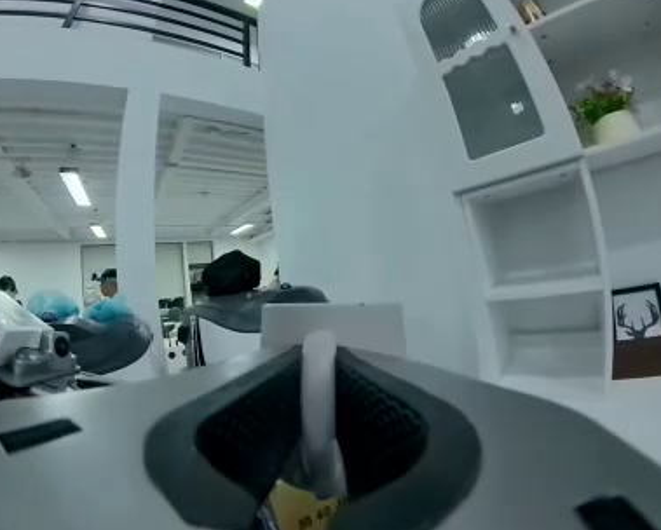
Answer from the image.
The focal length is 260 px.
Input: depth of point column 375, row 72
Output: Approximately 97.9cm.
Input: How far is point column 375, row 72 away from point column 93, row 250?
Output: 536.9cm
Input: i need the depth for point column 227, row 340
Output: 84.6cm or so.
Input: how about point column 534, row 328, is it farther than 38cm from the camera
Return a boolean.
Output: True
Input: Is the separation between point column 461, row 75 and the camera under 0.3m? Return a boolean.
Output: False
